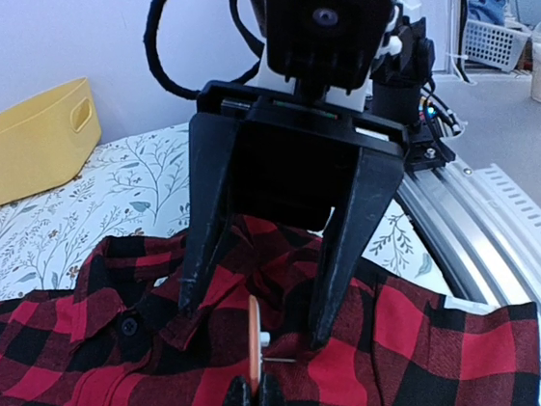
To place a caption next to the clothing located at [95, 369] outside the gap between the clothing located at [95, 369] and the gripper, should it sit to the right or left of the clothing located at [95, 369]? left
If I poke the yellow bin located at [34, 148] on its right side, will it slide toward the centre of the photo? no
